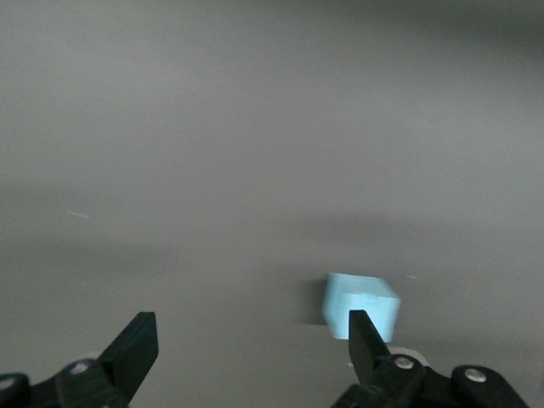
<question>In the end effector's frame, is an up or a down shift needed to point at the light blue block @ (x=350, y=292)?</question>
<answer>Down.</answer>
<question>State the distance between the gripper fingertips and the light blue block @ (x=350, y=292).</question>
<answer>262 millimetres.</answer>
